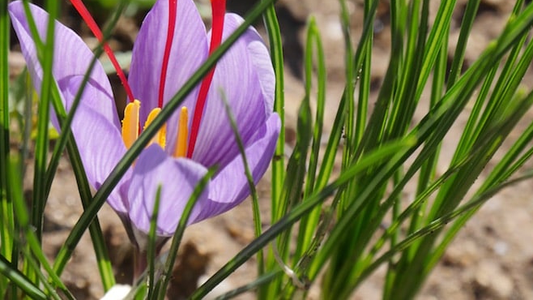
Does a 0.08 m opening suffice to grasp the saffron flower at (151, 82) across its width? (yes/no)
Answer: Yes
